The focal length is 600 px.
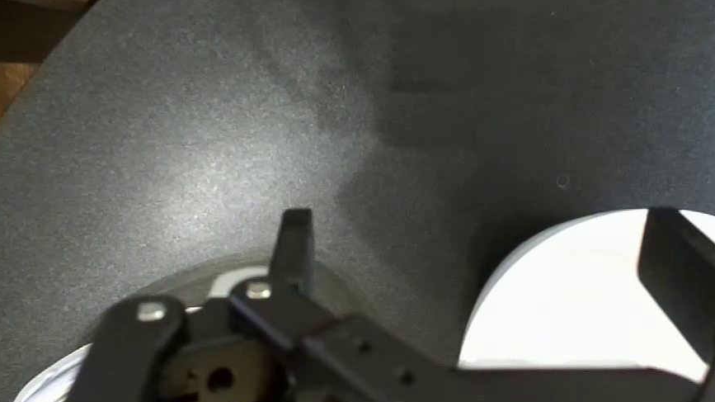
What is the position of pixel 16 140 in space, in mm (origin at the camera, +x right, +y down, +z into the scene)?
(-176, -31, 314)

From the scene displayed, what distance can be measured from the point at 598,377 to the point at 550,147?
0.238m

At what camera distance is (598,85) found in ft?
1.021

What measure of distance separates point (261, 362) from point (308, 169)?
0.210 metres

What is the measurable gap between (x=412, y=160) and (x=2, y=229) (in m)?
0.219

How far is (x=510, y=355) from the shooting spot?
1.056 feet

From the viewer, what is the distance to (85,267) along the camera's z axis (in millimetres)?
327

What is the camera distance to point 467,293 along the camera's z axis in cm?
33.1

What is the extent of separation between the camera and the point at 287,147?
1.035 ft

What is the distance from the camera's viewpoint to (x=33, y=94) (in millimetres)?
310

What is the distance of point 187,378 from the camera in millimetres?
112

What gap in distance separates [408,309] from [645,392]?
0.243m

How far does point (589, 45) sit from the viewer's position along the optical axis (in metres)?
0.307

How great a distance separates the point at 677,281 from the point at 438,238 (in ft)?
0.609

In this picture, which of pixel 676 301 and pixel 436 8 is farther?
pixel 436 8

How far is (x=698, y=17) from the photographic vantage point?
1.000 ft

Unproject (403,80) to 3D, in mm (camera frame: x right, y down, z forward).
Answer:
(24, -62, 310)

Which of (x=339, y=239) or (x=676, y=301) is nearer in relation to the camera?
(x=676, y=301)

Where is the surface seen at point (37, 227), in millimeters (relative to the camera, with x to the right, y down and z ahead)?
(-168, 14, 323)

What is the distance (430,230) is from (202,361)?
223mm
